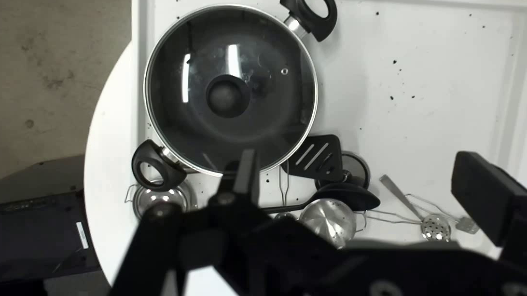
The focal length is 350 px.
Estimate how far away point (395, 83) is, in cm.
58.3
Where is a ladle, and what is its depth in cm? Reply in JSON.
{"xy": [348, 195], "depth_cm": 58.4}
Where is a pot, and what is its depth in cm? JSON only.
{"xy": [330, 17], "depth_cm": 46.7}
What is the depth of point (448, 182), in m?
0.606
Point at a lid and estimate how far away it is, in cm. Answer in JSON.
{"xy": [268, 127], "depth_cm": 56.6}
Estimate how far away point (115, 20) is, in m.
1.369
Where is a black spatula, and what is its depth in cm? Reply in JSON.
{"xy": [317, 159], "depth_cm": 57.0}
